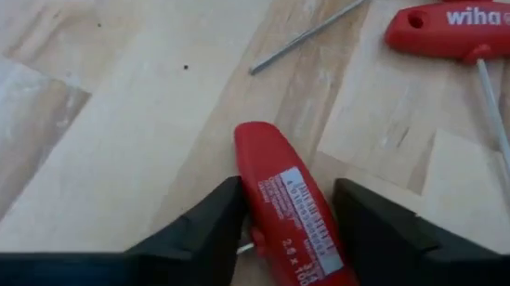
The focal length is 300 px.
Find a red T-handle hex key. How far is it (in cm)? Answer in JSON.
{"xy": [468, 32], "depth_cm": 11.5}
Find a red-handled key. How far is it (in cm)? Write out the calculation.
Location: (295, 230)
Edge pixels: (252, 233), (327, 205)
Span in pixels = sqrt((327 - 252)**2 + (233 - 205)**2) = 80 px
True span ~ 2.3 cm
Depth = focal length * true span / span in pixels = 300 * 2.3 / 80 = 8.6 cm
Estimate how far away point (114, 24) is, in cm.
11.5
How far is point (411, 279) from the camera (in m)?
0.061
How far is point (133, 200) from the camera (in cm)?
9.8
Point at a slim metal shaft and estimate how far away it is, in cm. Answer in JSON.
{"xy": [316, 31], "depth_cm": 12.2}
